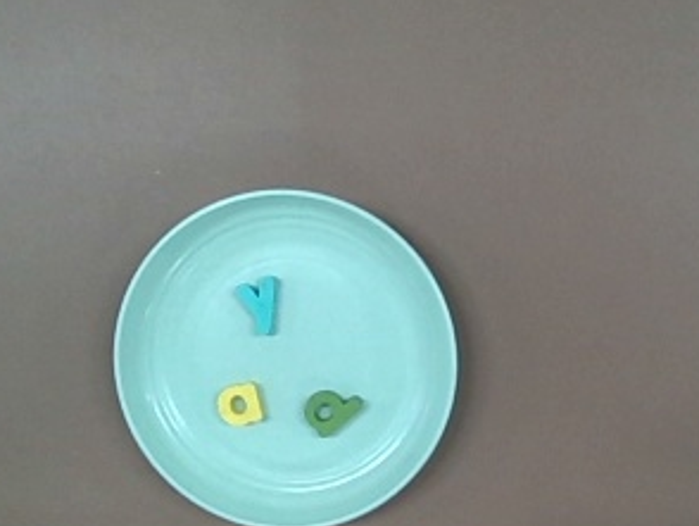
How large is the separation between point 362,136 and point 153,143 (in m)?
0.124

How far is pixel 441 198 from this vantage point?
1.780ft

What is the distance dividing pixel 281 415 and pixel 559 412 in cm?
16.7

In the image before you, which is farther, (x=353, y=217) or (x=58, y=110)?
(x=58, y=110)

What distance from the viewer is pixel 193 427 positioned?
0.558 metres

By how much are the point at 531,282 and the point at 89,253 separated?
26.5 centimetres

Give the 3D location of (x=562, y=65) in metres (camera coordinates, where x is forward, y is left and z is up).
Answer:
(0.530, -0.123, 0.113)

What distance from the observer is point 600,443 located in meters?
0.538

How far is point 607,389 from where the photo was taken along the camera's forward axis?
536 mm

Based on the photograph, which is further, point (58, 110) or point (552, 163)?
point (58, 110)

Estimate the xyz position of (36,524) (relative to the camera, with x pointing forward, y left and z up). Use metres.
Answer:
(0.583, 0.195, -0.165)

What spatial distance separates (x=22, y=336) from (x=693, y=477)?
0.417 m

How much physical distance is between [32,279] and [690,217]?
15.55 inches

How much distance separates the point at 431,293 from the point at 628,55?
6.98 inches

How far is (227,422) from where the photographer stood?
556 millimetres

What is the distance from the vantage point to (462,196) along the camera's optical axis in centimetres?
54.1

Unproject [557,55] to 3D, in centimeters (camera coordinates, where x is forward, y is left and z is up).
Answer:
(53.0, -12.0, 11.8)

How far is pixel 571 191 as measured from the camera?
0.533 metres

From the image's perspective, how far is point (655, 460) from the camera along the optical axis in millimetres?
534

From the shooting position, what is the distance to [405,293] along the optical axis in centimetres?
53.7
